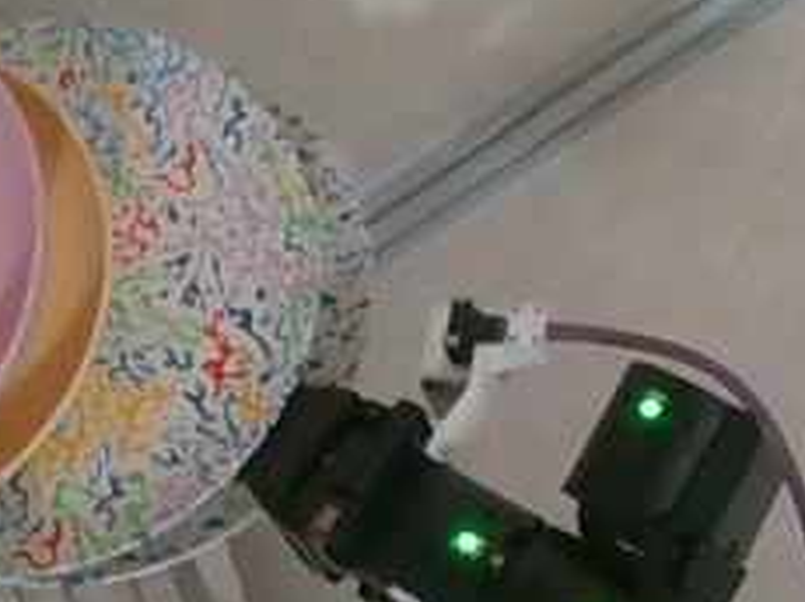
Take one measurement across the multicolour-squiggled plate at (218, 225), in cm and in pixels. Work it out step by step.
Physical span ≈ 23.7 cm
Edges: (63, 573), (176, 42)
Apparent span = √((176 − 63)² + (573 − 42)²) = 543 px
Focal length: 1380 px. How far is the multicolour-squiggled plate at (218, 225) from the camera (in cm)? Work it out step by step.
Distance = focal length × physical span / apparent span = 1380 × 23.7 / 543 = 60.2 cm
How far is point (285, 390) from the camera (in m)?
0.563
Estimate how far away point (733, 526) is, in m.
0.509
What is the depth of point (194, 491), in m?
0.547
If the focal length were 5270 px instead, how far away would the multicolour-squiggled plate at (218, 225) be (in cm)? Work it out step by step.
Distance = focal length × physical span / apparent span = 5270 × 23.7 / 543 = 230.0 cm
